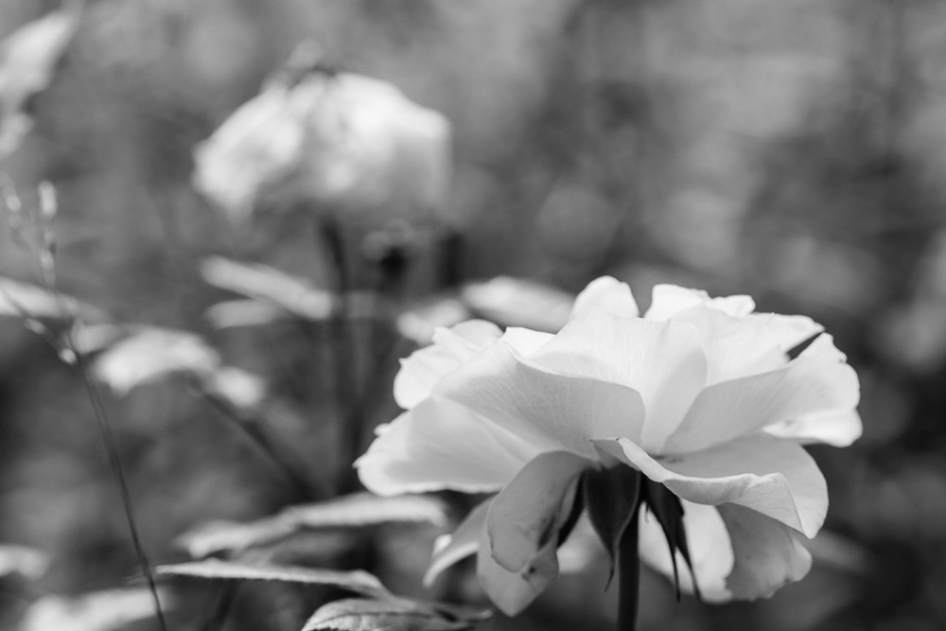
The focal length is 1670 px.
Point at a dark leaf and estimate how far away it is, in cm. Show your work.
Location: (612, 505)
Edges: (605, 588), (613, 467)
Span in the image = sqrt((613 - 605)**2 + (588 - 467)**2) = 121 px
Real span ~ 2.0 cm
Depth = focal length * real span / span in the image = 1670 * 2.0 / 121 = 27.6 cm
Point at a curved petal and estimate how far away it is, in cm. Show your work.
Location: (741, 478)
Edges: (595, 444), (826, 493)
Span in the image = sqrt((826 - 595)**2 + (493 - 444)**2) = 236 px
Real span ~ 3.8 cm
Depth = focal length * real span / span in the image = 1670 * 3.8 / 236 = 26.9 cm
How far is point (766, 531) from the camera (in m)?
0.282
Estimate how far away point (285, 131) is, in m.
0.500
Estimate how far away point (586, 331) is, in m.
0.262
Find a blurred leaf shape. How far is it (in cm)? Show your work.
Location: (314, 519)
Edges: (178, 542), (443, 502)
Span in the image = sqrt((443 - 178)**2 + (542 - 502)**2) = 268 px
Real span ~ 5.6 cm
Depth = focal length * real span / span in the image = 1670 * 5.6 / 268 = 34.9 cm
